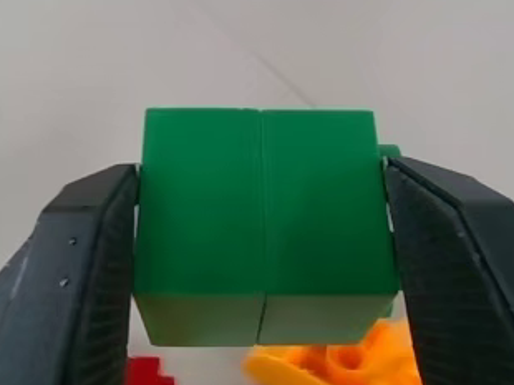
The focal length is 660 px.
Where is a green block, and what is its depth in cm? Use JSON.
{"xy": [198, 256], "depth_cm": 9.3}
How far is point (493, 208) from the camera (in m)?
0.074
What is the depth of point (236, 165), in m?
0.100
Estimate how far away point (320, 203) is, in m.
0.097
